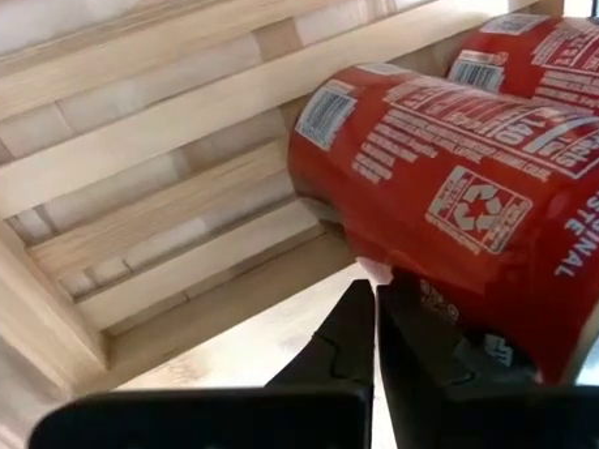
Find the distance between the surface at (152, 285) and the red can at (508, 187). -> 13.8cm
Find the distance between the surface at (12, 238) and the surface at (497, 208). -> 14.3cm
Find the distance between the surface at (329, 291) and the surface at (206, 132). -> 7.7cm
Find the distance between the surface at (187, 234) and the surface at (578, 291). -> 13.5cm
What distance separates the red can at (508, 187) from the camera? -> 7.8cm
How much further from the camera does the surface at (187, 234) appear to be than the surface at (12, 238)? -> 2.5cm
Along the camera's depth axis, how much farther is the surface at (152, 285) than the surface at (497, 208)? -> 9.3cm
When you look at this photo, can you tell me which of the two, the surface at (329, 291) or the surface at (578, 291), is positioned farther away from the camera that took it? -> the surface at (329, 291)
